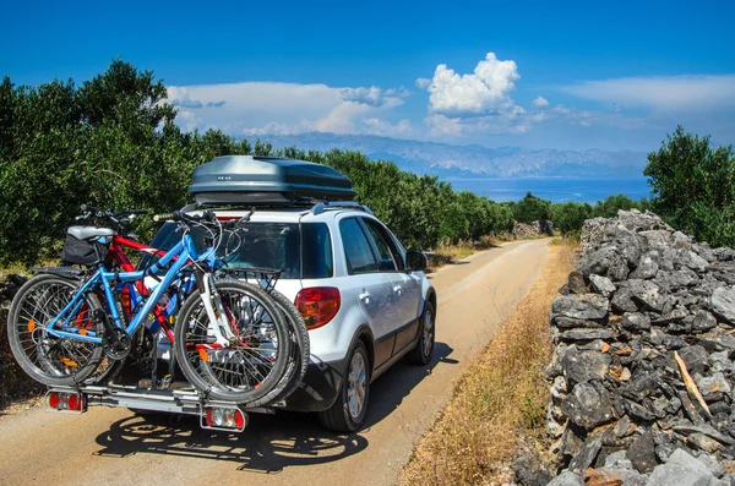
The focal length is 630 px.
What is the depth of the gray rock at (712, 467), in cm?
369.5
